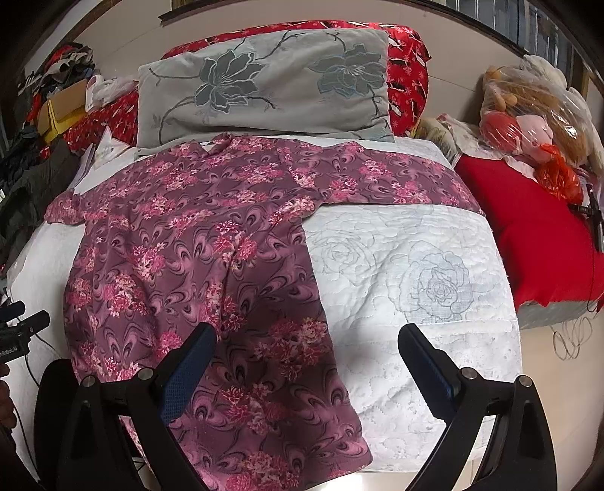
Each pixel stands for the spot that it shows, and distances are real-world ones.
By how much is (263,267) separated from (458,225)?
26.3 centimetres

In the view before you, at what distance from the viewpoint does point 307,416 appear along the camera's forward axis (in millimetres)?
161

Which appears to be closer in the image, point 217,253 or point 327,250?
point 217,253

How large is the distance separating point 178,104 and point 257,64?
0.638 ft

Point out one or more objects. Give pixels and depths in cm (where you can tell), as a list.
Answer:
- grey pillow [264,83]: 35.9 cm
- red patterned cushion [407,72]: 37.6 cm
- clear plastic bag [536,110]
- white quilt [415,272]: 22.4 cm

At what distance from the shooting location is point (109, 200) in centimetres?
29.3

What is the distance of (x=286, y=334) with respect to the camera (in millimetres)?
190

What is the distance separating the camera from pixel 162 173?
1.112 ft

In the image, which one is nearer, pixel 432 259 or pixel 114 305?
pixel 114 305

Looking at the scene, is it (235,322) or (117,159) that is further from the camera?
(117,159)

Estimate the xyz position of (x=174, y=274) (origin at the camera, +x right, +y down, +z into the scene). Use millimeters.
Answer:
(-138, 19, 218)

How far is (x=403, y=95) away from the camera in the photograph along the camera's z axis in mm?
423

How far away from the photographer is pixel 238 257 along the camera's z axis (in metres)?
0.221

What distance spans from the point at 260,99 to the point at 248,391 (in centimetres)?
48.1

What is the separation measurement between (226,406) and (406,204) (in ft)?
1.030

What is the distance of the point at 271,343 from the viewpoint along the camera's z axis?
18.6cm

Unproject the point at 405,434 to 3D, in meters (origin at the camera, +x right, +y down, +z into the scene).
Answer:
(0.094, 0.165, 0.151)

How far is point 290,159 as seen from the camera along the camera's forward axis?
13.49 inches
